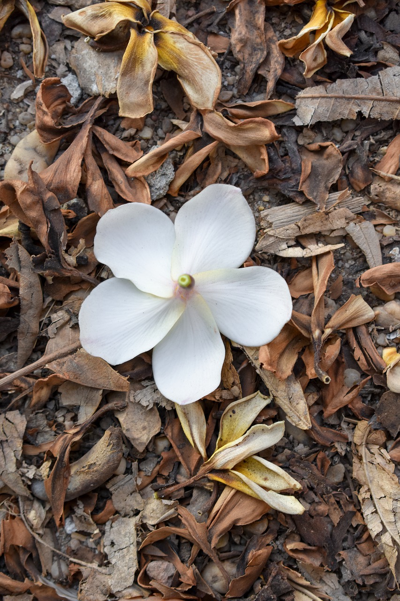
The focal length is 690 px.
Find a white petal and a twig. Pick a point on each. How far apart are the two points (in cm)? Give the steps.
White petal: at (190, 356), depth ≈ 23.2 cm
Twig: at (53, 548), depth ≈ 23.5 cm
Gap across the image ≈ 8.0 cm
Depth gap = 23.5 - 23.2 = 0.3 cm
Total distance = sqrt(gap across the image^2 + depth gap^2) = sqrt(8.0^2 + 0.3^2) = 8.0 cm
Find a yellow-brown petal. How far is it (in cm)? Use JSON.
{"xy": [187, 62], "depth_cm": 23.8}
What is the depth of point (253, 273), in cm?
23.0
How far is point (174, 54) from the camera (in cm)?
23.8
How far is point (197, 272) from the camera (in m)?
0.233
